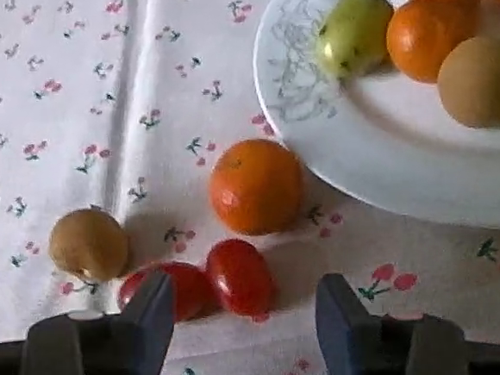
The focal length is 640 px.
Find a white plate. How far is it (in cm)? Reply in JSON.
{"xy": [381, 138], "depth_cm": 21.3}
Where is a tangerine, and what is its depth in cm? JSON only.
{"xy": [429, 29], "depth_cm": 21.2}
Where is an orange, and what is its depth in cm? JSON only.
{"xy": [257, 177], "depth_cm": 20.6}
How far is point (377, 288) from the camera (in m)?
0.19
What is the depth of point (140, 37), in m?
0.33
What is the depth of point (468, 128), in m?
0.21
